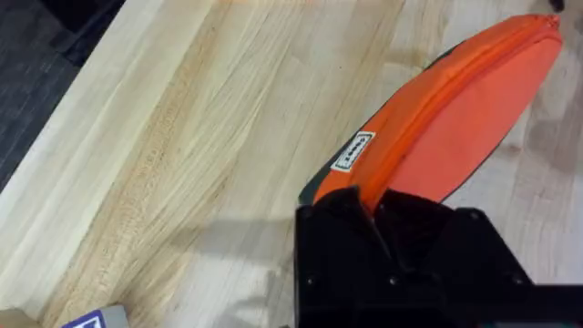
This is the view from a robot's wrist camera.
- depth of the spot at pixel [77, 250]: 27.2 centimeters
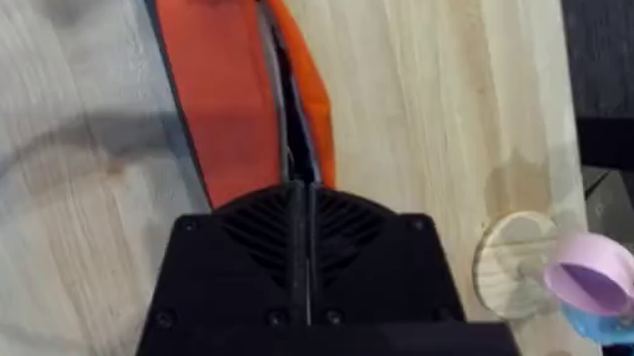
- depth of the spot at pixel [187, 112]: 26.9 centimeters
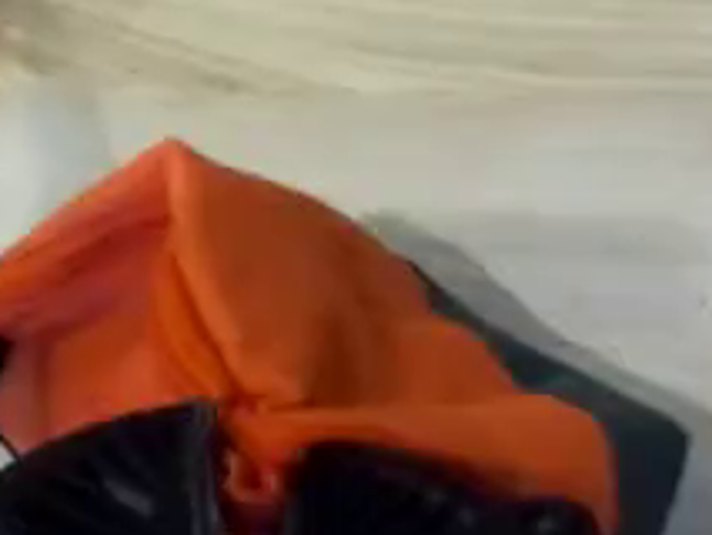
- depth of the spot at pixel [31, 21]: 42.2 centimeters
